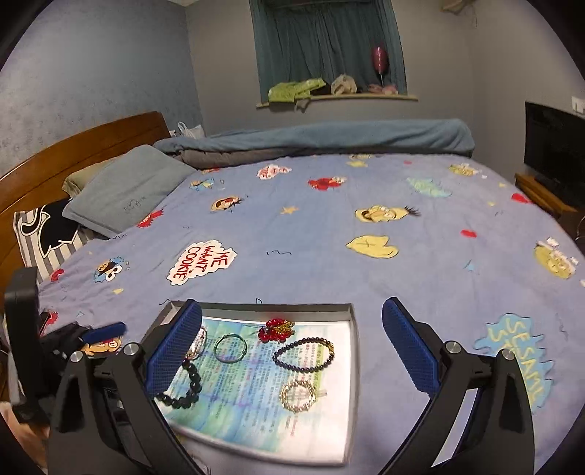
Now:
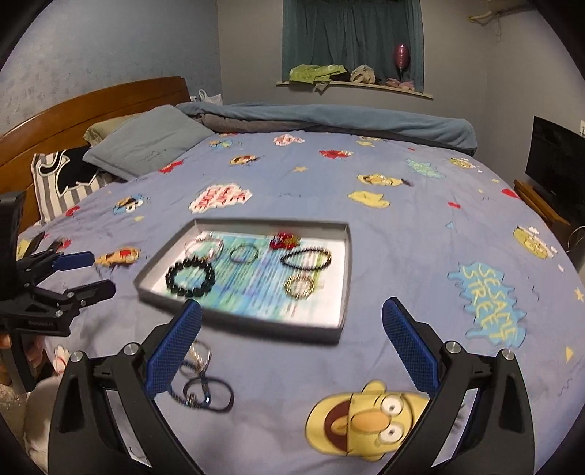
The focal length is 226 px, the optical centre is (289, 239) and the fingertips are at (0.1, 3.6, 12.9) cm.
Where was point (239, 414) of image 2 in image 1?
out of view
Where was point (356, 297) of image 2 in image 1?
[367, 403]
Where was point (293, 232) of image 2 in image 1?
[286, 317]
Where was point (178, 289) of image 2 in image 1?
[163, 397]
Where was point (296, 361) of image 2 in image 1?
out of view
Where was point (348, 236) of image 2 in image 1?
[352, 318]
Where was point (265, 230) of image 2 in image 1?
[252, 314]
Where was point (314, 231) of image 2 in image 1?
[311, 314]
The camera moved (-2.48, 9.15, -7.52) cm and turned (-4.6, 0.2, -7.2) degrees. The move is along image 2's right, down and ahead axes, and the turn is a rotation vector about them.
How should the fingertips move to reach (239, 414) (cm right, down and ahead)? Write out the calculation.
In image 1: out of view, so can't triangulate
Depth by eye ≈ 17.0 cm
Right of the camera ≈ -5.0 cm
Down from the camera ≈ 17.3 cm
From the fingertips = (right, down, depth) - fingertips = (-5.0, 17.3, 17.0) - (0.1, 3.6, 12.9) = (-5.1, 13.7, 4.1) cm
Between the fingers? no
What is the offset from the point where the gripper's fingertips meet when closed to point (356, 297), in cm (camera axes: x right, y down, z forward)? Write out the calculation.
In image 1: (367, 403)
Lens distortion: too large to triangulate
Depth by eye ≈ 26.9 cm
Right of the camera ≈ 8.4 cm
Down from the camera ≈ 7.3 cm
From the fingertips = (right, down, depth) - fingertips = (8.4, 7.3, 26.9) - (0.1, 3.6, 12.9) = (8.3, 3.7, 14.0) cm
Between the fingers? no
